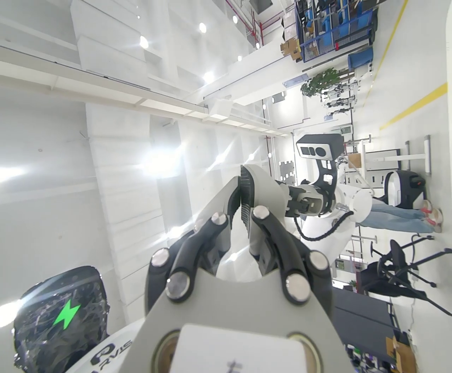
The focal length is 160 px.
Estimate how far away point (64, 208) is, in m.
3.483
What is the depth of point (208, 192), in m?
5.720
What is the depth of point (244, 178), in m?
0.108
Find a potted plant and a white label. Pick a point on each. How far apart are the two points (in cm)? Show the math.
Potted plant: pixel (328, 78), depth ≈ 476.8 cm
White label: pixel (204, 349), depth ≈ 4.5 cm
Difference in the image plane ≈ 402.4 cm
Depth difference = 476.8 - 4.5 = 472.3 cm
Distance = √(difference in the image plane² + depth difference²) = √(402.4² + 472.3²) = 620.5 cm
